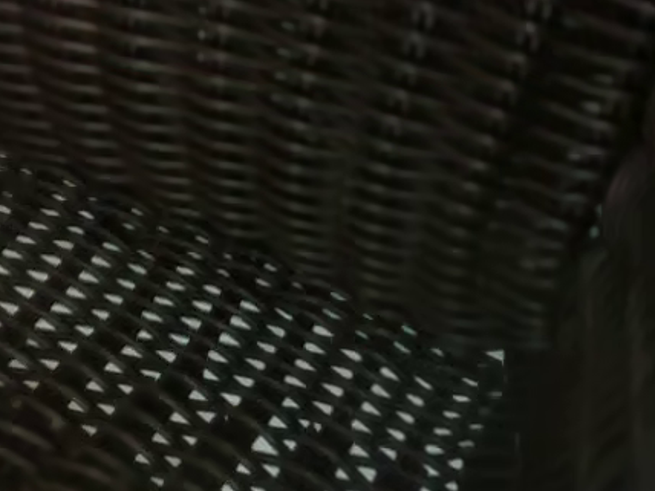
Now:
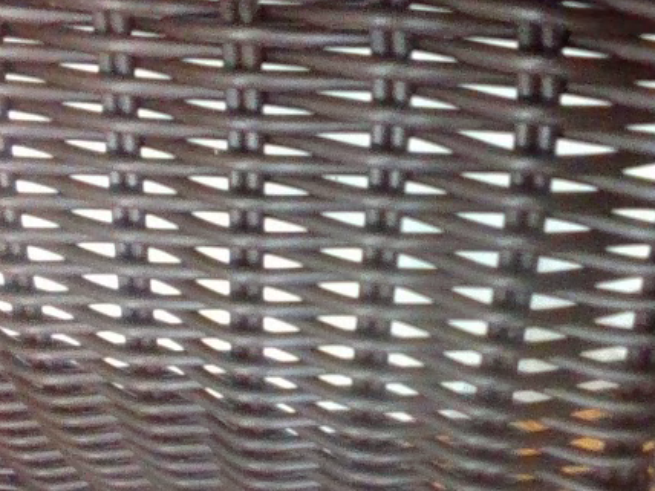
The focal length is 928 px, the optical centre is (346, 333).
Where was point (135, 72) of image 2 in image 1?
out of view
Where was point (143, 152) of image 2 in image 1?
out of view
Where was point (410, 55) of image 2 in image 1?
out of view
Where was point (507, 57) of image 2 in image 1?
out of view
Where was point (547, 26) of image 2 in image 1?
out of view
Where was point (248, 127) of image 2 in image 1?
out of view
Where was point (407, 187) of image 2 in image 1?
out of view
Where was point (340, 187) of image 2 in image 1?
out of view
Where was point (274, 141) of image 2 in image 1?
out of view
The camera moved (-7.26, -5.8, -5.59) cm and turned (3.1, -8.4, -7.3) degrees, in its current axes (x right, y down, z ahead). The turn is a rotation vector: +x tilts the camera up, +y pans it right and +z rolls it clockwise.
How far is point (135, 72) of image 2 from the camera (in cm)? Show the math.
Same point in image 1: out of view, so can't triangulate
Estimated depth ≈ 16.5 cm
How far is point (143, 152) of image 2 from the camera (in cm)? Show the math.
Same point in image 1: out of view, so can't triangulate
Estimated depth ≈ 17.0 cm
